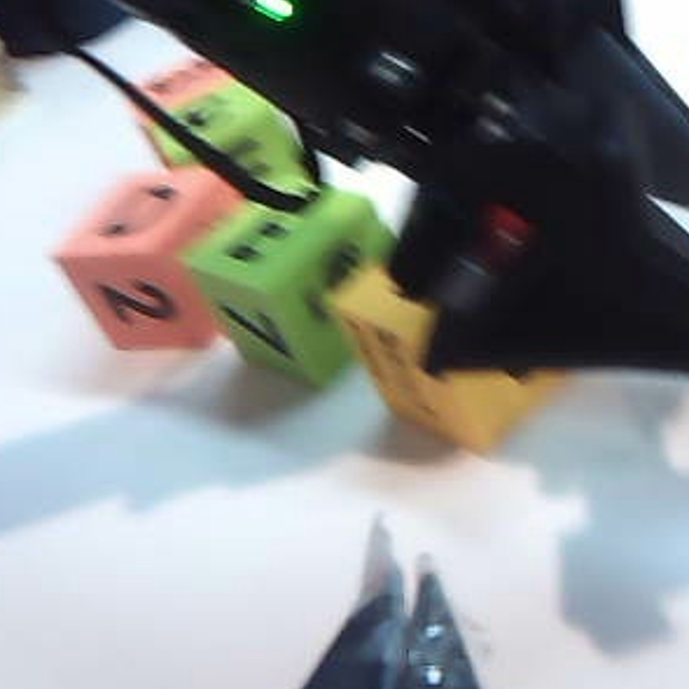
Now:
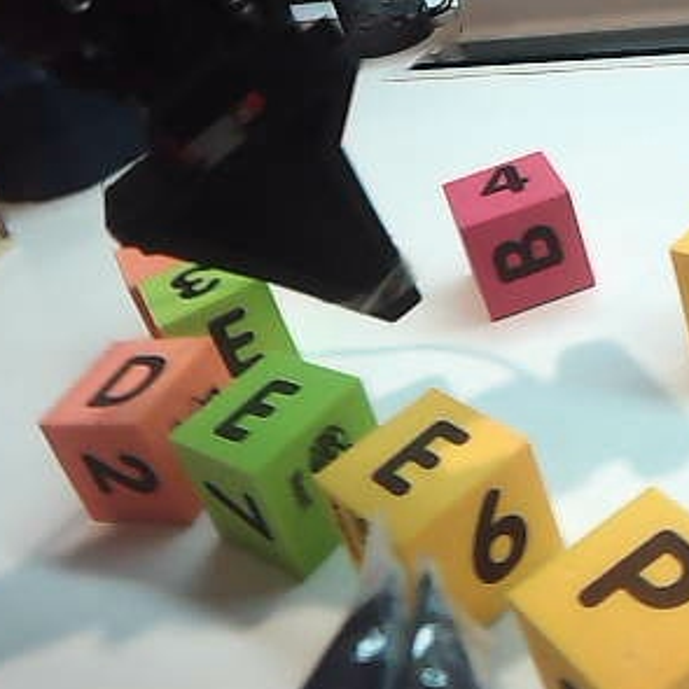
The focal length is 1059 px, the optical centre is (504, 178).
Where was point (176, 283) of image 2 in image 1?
[190, 120]
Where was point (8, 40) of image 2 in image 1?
moved
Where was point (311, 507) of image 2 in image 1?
[327, 322]
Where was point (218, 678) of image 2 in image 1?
[242, 491]
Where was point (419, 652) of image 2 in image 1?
on the gripper
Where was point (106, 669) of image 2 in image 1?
[132, 487]
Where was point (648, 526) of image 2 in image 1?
hidden
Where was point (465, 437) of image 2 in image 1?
hidden
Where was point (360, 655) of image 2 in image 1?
on the gripper
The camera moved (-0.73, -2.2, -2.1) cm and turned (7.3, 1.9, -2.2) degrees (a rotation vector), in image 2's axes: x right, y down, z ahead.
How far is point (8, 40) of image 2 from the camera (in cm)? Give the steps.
Match in image 1: it moved, so can't triangulate
Depth by eye ≈ 23.5 cm
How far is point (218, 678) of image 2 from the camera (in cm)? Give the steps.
Match in image 1: (242, 491)
Lens distortion: small
With the camera's turn undone = (242, 491) rotated by (-7.3, -1.9, 2.2) degrees = (176, 636)
Shift in x = 176 - 218 = -42 px
Pixels from centre = 176 - 504 = -328 px
Depth = (focal length · move right - pixels from centre · move ahead) / shift = (1059 · (-0.73) - (-328) · (-2.1)) / (-42) = (-773.07 - 688.8) / (-42) = -1461.87 / (-42) = 34.8 cm
